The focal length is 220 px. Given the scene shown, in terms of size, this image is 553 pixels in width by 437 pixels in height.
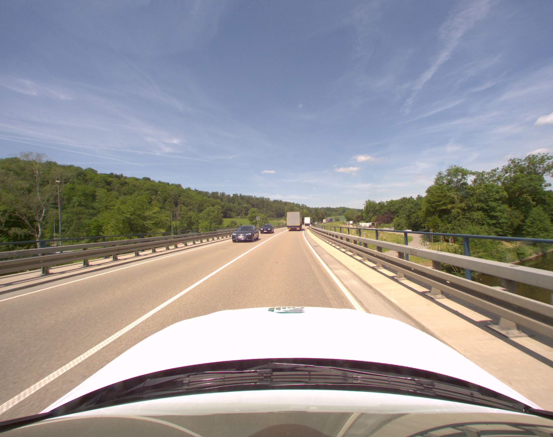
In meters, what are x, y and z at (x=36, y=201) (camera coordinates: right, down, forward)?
(-37.07, -2.61, 35.82)

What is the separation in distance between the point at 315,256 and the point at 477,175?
278 ft

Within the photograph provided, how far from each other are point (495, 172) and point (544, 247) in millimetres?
23376

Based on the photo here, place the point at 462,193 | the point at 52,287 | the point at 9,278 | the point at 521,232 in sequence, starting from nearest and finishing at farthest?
the point at 52,287 < the point at 9,278 < the point at 462,193 < the point at 521,232

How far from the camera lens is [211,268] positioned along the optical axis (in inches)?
313

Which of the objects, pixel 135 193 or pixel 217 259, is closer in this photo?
pixel 217 259

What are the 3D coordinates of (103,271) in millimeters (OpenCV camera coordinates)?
(-5909, 1801, 7799)

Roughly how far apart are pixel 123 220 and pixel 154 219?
16.6 feet

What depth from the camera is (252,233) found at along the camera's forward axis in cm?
2005

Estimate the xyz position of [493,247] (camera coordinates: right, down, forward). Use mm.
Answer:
(40377, 5308, 40246)

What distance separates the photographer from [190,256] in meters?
11.0

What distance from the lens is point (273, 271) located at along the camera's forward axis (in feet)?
23.4

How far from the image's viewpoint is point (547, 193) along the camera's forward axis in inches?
2850

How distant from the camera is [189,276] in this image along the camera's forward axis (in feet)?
22.1

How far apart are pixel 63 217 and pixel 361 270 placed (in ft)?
159

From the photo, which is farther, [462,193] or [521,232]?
[521,232]

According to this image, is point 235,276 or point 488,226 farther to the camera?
point 488,226

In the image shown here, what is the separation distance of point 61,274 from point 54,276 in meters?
0.21

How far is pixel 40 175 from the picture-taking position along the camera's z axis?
35263mm

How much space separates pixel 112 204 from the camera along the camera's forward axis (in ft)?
111

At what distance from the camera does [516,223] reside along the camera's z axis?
55102 millimetres

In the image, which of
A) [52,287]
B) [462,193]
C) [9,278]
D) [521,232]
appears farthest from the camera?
[521,232]

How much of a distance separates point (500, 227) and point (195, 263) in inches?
2998
